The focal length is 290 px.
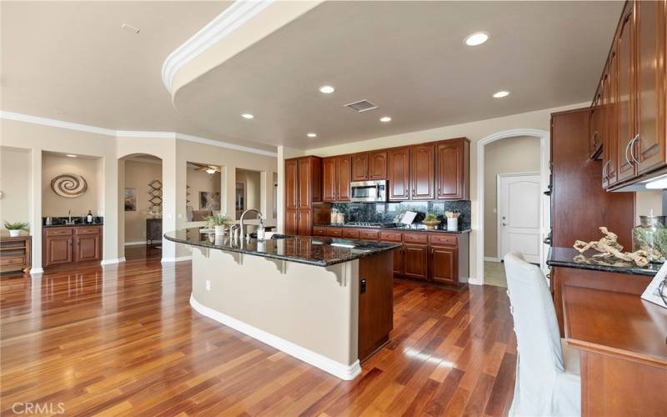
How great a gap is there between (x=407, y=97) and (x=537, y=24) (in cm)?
155

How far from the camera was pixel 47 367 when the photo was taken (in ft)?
7.40

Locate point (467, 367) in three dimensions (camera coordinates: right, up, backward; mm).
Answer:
(1048, -1243, -2283)

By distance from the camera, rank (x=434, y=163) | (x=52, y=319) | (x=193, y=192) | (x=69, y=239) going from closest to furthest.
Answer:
(x=52, y=319)
(x=434, y=163)
(x=69, y=239)
(x=193, y=192)

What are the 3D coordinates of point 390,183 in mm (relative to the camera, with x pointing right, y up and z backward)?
(1031, 459, -5266)

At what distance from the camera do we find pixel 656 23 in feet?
3.56

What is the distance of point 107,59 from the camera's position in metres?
3.10

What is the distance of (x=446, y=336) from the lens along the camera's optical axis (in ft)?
9.24

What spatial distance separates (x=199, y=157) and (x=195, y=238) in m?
4.14

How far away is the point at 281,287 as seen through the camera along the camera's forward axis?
2.57 m

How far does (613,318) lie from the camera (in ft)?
4.06

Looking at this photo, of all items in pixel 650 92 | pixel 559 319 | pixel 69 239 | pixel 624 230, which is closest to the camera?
pixel 650 92

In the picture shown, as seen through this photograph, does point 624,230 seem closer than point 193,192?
Yes

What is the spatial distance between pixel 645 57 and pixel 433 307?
3.03 meters

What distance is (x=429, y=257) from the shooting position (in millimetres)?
4539

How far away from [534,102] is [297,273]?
12.3 ft

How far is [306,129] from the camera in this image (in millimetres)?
5059

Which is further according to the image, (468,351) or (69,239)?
(69,239)

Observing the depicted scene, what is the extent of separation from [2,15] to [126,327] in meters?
2.96

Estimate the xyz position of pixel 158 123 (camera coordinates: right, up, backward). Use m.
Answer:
(-3.37, 1.63, -5.62)

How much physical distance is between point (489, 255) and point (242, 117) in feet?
19.7

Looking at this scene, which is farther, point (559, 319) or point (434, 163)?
point (434, 163)

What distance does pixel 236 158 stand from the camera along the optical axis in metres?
7.57
